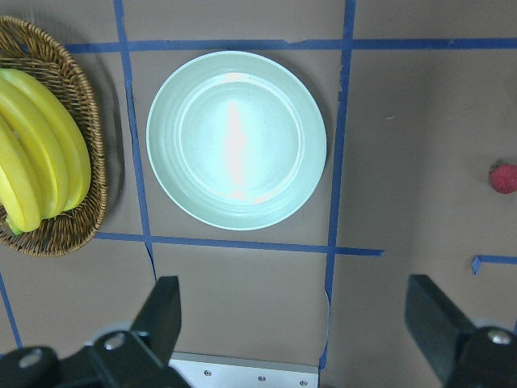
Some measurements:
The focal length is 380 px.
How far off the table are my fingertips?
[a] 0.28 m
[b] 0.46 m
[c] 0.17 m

a

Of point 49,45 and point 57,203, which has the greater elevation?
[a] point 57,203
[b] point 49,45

a

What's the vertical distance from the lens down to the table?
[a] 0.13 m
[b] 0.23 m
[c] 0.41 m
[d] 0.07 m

c

